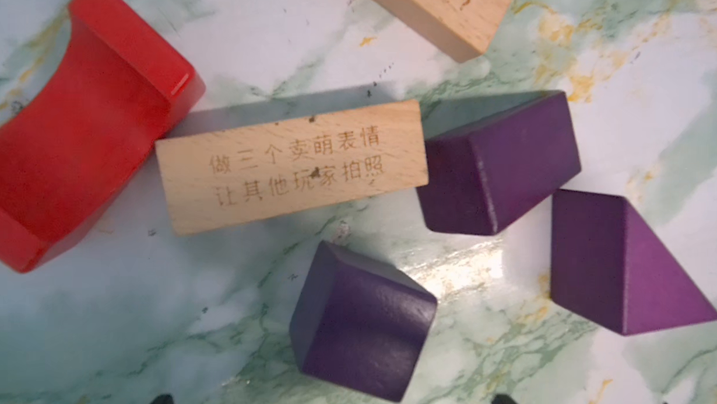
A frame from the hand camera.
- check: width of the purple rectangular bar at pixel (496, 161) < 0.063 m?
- yes
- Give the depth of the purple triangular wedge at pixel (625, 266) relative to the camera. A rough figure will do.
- approximately 12 cm
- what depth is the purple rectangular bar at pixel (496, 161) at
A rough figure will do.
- approximately 12 cm
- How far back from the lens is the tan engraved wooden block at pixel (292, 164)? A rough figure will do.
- approximately 11 cm
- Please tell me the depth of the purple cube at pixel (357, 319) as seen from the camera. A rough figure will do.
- approximately 11 cm
